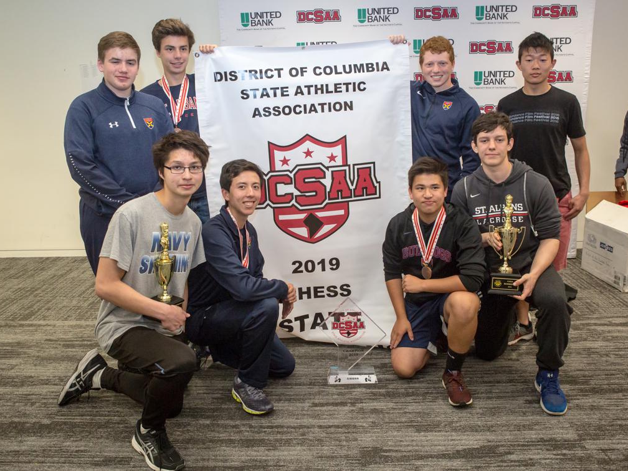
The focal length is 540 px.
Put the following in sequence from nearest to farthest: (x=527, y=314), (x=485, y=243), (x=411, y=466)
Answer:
1. (x=411, y=466)
2. (x=485, y=243)
3. (x=527, y=314)

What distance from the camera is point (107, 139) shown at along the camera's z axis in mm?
2616

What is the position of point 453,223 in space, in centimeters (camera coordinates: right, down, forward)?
(68, -6, 260)

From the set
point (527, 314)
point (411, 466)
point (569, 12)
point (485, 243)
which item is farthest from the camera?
point (569, 12)

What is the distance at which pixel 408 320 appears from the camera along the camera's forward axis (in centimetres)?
277

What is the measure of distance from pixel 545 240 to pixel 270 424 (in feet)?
5.15

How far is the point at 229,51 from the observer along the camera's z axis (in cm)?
290

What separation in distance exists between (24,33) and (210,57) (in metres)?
3.00

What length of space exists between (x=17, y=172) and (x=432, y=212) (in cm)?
433

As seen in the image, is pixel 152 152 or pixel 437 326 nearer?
pixel 152 152

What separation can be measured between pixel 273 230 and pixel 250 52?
0.98 meters

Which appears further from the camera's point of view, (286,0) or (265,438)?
(286,0)

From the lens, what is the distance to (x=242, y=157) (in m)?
2.94

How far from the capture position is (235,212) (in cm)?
251

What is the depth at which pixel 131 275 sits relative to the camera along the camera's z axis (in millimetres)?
2151

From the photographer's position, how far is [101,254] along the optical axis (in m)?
2.08

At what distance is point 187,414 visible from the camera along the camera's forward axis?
8.00ft

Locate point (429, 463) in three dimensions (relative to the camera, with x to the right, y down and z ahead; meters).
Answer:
(0.44, 0.87, 2.04)

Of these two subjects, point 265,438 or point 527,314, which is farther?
point 527,314

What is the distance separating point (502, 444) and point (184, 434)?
1312 mm

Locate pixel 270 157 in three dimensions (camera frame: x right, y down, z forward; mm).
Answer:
(-239, -428, 2951)

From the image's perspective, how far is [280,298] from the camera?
257 cm

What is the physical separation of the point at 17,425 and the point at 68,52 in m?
3.70
